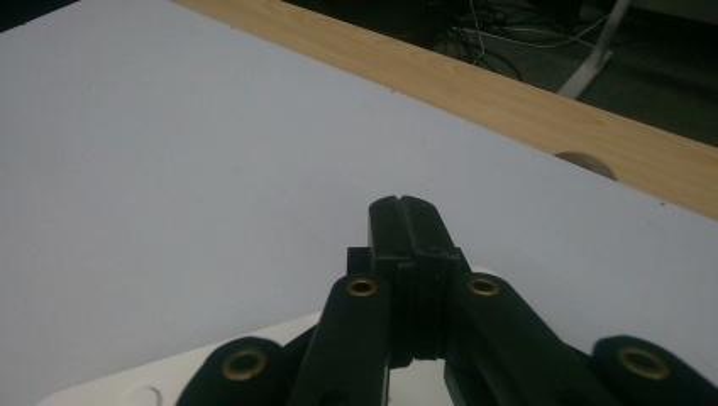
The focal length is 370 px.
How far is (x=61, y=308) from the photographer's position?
0.651ft

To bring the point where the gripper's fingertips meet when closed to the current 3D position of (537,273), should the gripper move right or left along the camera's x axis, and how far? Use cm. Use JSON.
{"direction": "right", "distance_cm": 8.9}

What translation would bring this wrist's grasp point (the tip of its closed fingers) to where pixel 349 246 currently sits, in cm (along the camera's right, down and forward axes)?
(-1.4, 1.9, 10.3)

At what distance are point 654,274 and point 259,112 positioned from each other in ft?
0.92

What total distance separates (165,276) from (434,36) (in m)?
1.70

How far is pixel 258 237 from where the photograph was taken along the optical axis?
0.22m

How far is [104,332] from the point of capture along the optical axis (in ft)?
0.62

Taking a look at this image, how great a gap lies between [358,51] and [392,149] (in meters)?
0.16

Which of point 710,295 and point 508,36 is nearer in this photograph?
point 710,295

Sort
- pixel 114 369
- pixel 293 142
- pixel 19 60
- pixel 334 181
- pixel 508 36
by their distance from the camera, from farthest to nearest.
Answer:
pixel 508 36 > pixel 19 60 > pixel 293 142 > pixel 334 181 > pixel 114 369

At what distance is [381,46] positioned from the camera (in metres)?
0.38

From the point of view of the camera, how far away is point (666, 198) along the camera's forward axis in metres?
0.25

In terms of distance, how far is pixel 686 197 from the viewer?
247mm

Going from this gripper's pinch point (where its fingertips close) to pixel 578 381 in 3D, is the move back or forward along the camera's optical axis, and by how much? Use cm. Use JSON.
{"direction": "back", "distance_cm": 6.5}

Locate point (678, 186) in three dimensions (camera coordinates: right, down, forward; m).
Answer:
(0.221, -0.011, 0.252)

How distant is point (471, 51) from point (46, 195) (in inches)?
63.94

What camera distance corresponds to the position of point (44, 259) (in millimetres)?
218

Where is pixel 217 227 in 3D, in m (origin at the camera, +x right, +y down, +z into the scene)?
(-0.087, 0.015, 0.227)

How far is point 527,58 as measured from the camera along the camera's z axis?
5.014ft

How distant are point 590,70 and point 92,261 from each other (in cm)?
170.2

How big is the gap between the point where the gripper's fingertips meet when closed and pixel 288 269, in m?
0.11

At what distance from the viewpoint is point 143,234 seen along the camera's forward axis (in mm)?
227

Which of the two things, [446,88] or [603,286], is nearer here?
[603,286]

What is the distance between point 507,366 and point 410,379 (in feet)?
0.33

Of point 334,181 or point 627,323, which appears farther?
point 334,181

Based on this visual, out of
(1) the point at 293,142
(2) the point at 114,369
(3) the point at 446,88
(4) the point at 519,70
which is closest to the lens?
(2) the point at 114,369

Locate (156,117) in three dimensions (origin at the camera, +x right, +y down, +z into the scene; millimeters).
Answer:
(-163, -69, 296)
